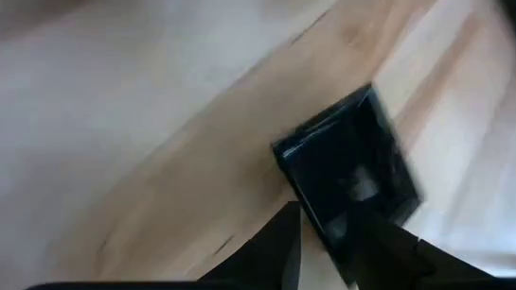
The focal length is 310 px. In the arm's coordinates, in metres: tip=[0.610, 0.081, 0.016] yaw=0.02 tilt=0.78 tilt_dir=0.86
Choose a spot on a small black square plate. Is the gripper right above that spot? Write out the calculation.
Small black square plate: pixel (355, 172)
Going straight down, the gripper lands at: (318, 220)
Offset right in the image: about 0.018 m
Offset up in the image: about 0.020 m
Image right, in the arm's axes = (cos(yaw), sin(yaw)) = (cos(0.02), sin(0.02)) = (1.000, 0.020)
Image up, in the arm's axes = (-sin(yaw), cos(yaw)) = (-0.020, 1.000)
Move = offset right * image right + offset up * image up = 0.018 * (1.000, 0.020) + 0.020 * (-0.020, 1.000) = (0.018, 0.020) m
Goal = tip + move = (0.610, 0.081) + (0.018, 0.020) = (0.628, 0.101) m
Distance to move = sqrt(0.018^2 + 0.020^2) = 0.027 m
Lined up (within 0.02 m)? 0.027 >= 0.02, so no
